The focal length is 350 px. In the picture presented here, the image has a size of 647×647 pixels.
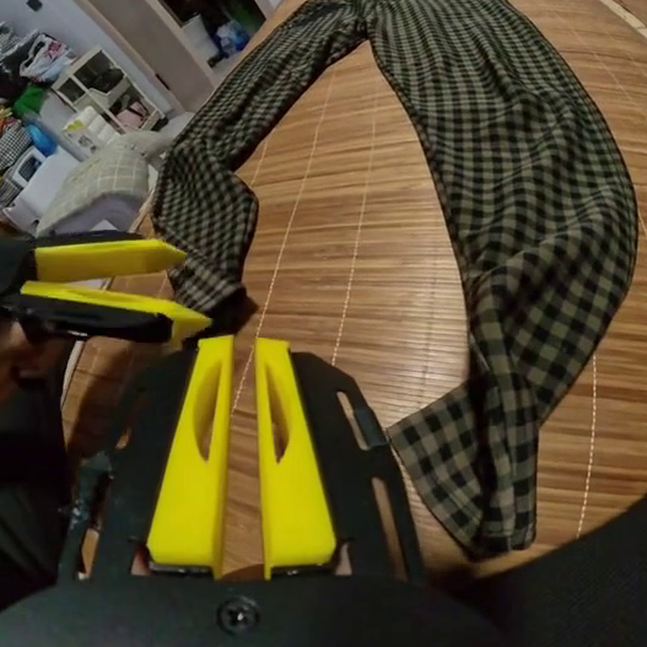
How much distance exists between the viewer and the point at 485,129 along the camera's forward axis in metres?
0.30

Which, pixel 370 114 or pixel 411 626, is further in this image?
pixel 370 114

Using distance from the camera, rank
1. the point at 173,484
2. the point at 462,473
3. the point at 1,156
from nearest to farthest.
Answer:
the point at 173,484, the point at 462,473, the point at 1,156

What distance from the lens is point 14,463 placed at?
9.22 inches

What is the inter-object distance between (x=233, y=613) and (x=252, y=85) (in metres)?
0.63

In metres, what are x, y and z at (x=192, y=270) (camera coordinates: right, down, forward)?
(-0.128, -0.054, 0.322)

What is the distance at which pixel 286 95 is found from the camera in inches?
17.46

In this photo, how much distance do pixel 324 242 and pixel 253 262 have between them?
0.07 metres

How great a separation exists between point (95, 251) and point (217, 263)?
5.59 inches

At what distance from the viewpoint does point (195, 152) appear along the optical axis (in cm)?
41.0

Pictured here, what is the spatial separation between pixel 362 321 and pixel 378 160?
18.1cm

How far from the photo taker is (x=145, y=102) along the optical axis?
2.04m

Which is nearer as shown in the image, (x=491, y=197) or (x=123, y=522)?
(x=123, y=522)

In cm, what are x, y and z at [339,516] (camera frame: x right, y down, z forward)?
(0.5, 4.0, 6.6)

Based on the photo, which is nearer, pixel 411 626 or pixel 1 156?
pixel 411 626

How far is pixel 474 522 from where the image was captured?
0.17 m

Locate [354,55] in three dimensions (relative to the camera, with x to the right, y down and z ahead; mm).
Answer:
(70, -423, 465)

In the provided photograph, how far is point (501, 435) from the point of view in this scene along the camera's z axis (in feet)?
0.46

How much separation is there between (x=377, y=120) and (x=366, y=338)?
268 millimetres

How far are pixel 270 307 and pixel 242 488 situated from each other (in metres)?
0.15

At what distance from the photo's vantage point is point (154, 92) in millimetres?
2038

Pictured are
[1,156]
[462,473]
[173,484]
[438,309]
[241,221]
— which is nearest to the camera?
[173,484]

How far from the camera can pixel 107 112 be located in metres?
1.83
